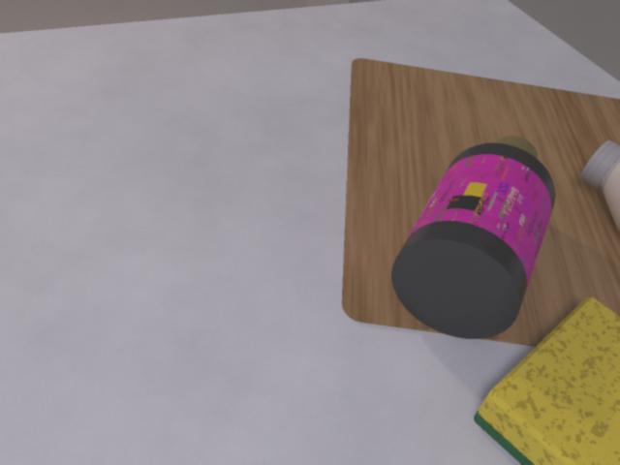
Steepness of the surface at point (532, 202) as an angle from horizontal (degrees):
34
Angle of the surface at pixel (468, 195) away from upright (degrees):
66
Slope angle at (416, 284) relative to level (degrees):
90
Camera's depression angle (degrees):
44
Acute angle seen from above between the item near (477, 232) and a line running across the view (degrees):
63
